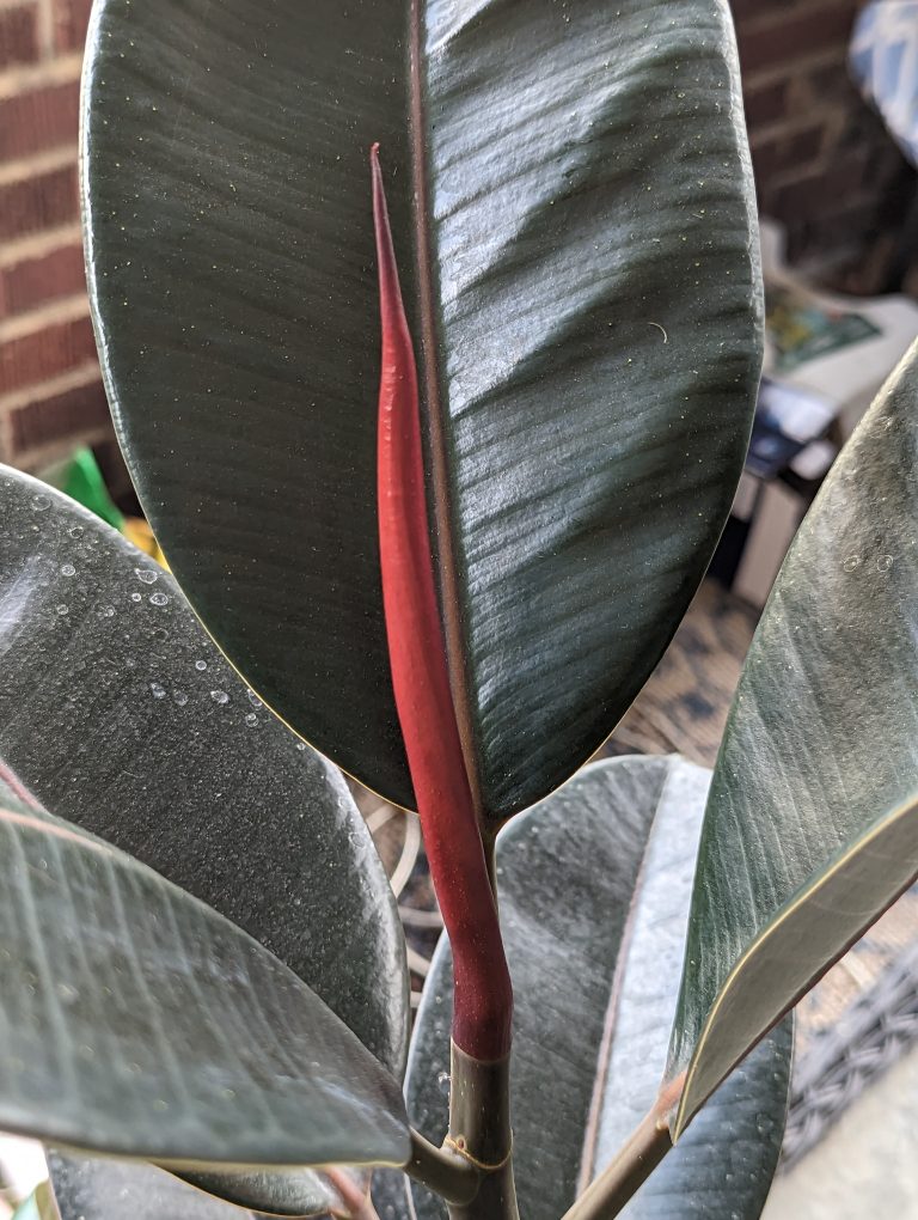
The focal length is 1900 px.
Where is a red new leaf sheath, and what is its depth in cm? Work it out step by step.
Position in the image: (429, 687)
Edge pixels: (371, 153), (481, 1053)
Apparent span = √((481 - 371)² + (1053 - 153)²) = 907 px
Real span ≈ 16.5 cm
Distance = focal length × real span / apparent span = 1900 × 16.5 / 907 = 34.6 cm
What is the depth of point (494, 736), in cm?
36.9
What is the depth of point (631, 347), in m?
0.365
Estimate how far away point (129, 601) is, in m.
0.391
